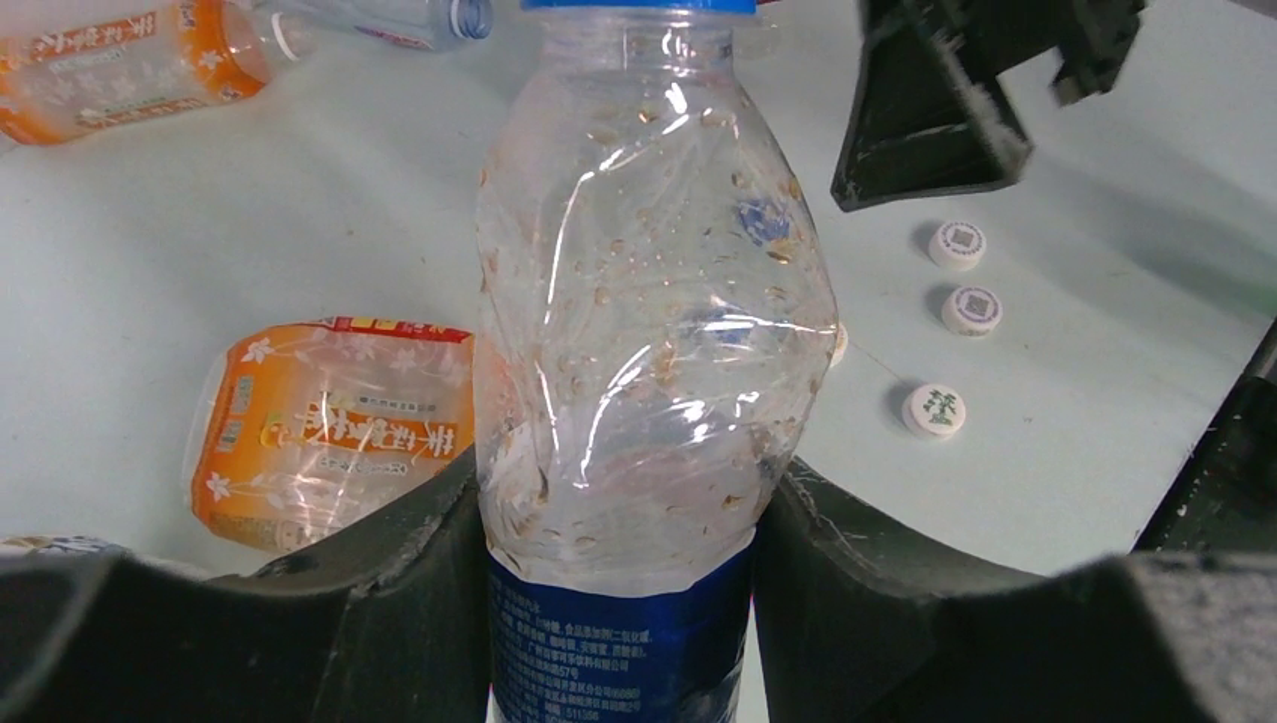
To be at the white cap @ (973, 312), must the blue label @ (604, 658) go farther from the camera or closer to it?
farther
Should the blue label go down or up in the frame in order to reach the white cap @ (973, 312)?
up
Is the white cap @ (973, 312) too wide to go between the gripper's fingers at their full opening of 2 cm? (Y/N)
Y
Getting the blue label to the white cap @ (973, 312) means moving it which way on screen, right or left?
right
